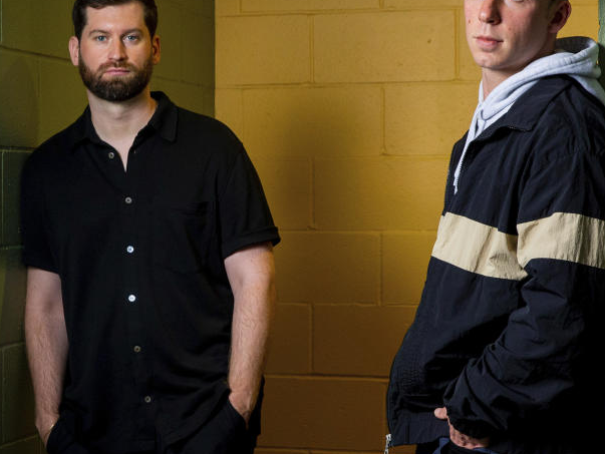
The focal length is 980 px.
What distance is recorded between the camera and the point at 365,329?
11.3ft

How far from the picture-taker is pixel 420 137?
11.0 feet

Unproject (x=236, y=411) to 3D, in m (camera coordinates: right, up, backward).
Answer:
(-0.16, -0.45, -2.38)

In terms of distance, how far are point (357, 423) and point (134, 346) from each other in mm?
1284

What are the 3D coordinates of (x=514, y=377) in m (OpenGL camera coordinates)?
(0.35, -0.25, -1.59)

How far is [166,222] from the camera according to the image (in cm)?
240

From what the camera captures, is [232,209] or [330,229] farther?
[330,229]

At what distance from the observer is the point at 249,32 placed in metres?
3.53

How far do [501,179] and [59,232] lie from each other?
1201 mm

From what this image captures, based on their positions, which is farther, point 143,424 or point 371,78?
point 371,78

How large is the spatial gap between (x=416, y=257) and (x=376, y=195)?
0.26 m

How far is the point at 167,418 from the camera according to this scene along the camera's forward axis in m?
2.37

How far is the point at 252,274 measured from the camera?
7.99 feet

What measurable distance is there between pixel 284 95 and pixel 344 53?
0.26 meters

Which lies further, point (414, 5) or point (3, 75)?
point (414, 5)

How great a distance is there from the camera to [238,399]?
2.40 m

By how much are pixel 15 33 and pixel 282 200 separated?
1.24 m

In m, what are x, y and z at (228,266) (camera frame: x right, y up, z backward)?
(-0.19, -0.10, -2.47)

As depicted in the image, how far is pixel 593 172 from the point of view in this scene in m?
1.59

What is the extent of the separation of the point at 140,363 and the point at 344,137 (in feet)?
4.41

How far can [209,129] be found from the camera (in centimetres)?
252
